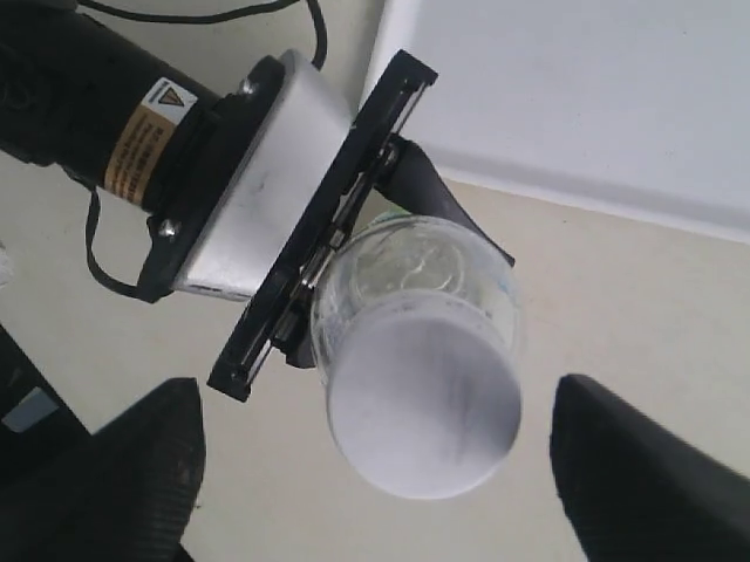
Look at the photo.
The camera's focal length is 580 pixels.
[INFO] viewer distance to the white bottle cap at <421, 411>: 4 inches
[INFO] Cam-frame gripper up/down to face the white bottle cap at <421, 411>: Up
